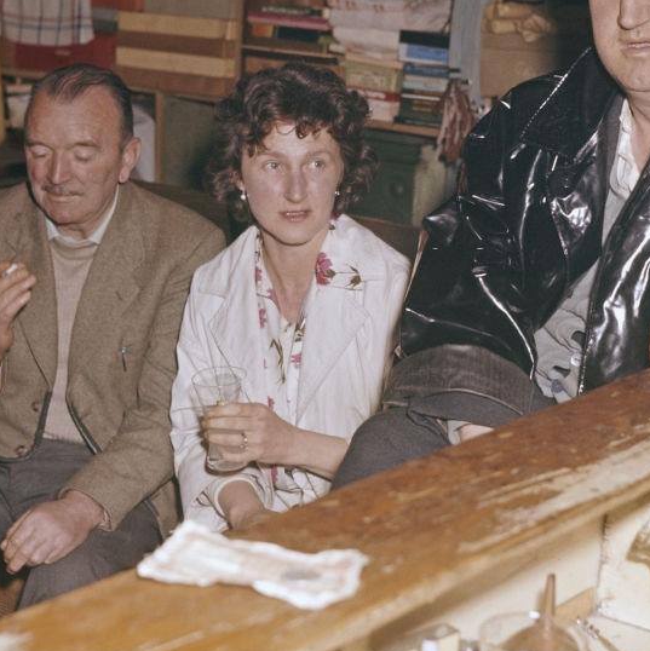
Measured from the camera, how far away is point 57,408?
3317 mm

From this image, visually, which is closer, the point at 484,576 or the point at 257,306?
the point at 484,576

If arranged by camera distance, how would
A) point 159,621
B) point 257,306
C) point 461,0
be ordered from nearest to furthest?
point 159,621, point 257,306, point 461,0

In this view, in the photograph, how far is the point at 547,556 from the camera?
1.89m

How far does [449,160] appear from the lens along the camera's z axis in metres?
5.78

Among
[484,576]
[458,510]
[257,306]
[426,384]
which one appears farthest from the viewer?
[257,306]

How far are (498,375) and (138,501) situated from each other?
3.87ft

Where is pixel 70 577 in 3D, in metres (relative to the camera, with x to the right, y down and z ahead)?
(-0.51, 0.51, 2.94)

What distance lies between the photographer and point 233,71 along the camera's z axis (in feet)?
21.5

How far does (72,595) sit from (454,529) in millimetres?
359

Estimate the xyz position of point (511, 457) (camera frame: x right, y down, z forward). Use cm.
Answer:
(20, 14, 155)

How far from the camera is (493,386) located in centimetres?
215

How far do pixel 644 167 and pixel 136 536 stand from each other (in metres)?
1.39

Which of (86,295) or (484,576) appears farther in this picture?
(86,295)

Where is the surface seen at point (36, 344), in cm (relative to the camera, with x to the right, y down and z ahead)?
(-66, 4, 327)

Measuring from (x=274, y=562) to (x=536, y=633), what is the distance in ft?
1.17

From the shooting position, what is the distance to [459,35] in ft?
18.3

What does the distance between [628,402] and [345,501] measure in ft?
1.73

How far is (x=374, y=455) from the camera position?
7.13 feet

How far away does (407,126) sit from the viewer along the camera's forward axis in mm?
5908

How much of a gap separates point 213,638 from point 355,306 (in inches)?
73.6

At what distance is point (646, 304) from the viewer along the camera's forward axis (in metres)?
2.38

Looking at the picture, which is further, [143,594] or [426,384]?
[426,384]
